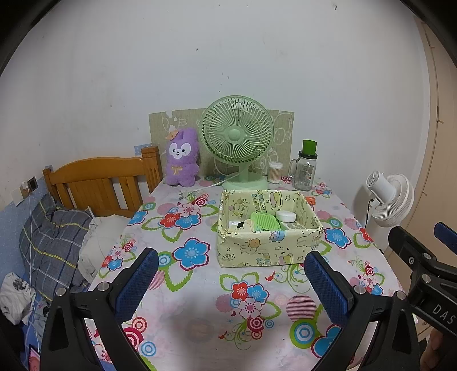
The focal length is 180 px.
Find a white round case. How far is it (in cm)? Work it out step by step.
Pixel: (285, 216)
Edges: (275, 215), (296, 217)
Size in pixels = sqrt((296 - 275)^2 + (217 - 215)^2) = 21 px
True size: about 4.9 cm
Distance from the camera = focal length * true size / size in pixels = 180 * 4.9 / 21 = 42.0 cm
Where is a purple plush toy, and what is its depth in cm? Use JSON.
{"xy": [182, 159], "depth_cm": 62.3}
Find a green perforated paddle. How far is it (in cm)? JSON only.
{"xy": [264, 221], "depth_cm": 40.3}
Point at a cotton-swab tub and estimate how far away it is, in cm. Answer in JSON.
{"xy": [274, 172], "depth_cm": 67.0}
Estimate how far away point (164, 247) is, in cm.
39.0
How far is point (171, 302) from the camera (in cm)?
26.7
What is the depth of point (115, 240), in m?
0.48
